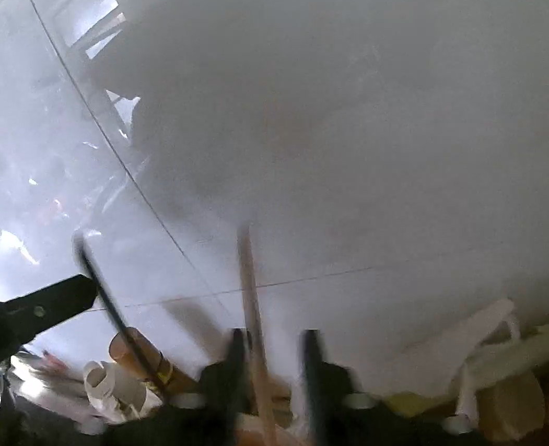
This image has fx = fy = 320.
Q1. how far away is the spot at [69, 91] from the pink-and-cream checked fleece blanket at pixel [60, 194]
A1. Not in the image.

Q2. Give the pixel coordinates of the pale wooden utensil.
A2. [254, 320]

